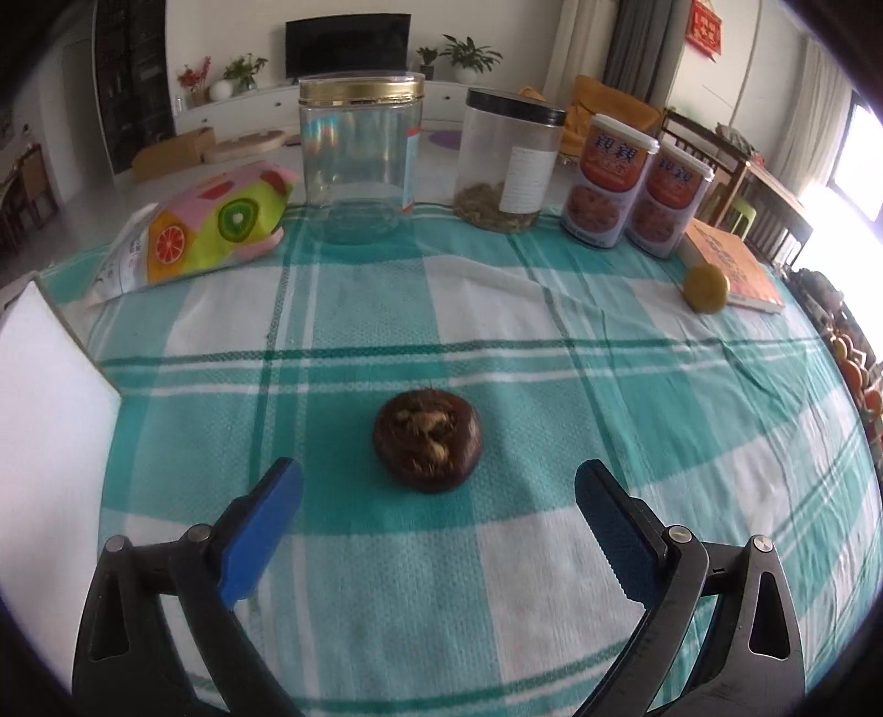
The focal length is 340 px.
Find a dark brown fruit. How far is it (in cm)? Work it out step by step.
Location: (427, 432)
Edges: (376, 451), (480, 429)
Size in the image = sqrt((480 - 376)**2 + (451 - 429)**2) = 106 px
Real size ~ 4.4 cm
Depth = focal length * real size / size in the image = 340 * 4.4 / 106 = 14.1 cm
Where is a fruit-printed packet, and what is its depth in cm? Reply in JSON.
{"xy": [222, 222], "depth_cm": 19.4}
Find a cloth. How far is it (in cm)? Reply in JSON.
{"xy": [479, 598], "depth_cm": 11.5}
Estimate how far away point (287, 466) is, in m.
0.103
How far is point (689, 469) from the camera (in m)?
0.157
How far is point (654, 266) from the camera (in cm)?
28.9
